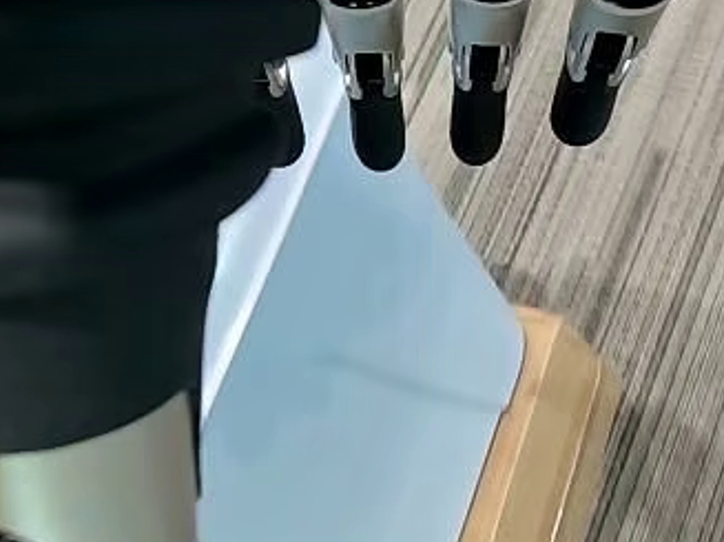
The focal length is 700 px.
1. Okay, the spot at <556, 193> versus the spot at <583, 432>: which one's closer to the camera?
It looks like the spot at <583, 432> is nearer.
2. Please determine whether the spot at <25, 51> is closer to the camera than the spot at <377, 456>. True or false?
true
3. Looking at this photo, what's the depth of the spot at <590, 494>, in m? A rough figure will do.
I'd say 0.56 m.
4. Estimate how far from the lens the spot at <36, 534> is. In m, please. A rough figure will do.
Approximately 0.07 m.
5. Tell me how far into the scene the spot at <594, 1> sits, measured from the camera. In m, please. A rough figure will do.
0.13 m, roughly.
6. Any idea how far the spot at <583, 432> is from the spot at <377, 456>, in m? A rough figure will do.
Straight line: 0.24 m.
